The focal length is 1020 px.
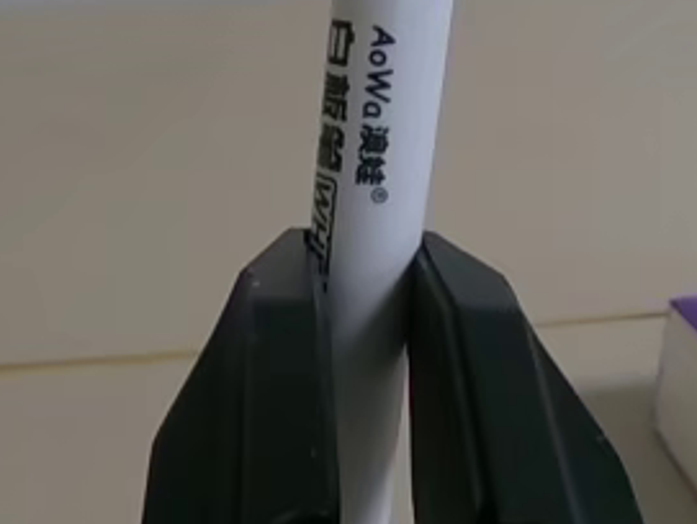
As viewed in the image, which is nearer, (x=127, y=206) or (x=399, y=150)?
(x=399, y=150)

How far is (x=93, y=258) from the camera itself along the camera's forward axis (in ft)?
1.743

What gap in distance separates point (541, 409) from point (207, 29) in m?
0.793

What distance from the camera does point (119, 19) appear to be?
0.877 metres

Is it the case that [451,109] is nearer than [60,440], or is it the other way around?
[60,440]

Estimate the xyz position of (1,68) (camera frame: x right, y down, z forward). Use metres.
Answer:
(-0.275, -0.153, 0.773)

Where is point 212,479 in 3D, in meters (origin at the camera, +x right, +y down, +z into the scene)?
(-0.012, 0.019, 0.087)

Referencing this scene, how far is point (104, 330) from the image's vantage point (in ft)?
1.555

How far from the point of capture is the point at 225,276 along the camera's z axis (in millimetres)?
517

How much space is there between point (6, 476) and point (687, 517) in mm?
257

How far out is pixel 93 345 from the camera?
1.522ft

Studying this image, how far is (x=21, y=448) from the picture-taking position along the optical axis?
15.90 inches

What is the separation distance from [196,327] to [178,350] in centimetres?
2.0

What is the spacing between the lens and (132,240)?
54.7 cm

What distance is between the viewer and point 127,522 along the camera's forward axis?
37.2 cm

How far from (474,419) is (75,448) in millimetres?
339

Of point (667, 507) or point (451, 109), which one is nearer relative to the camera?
point (667, 507)
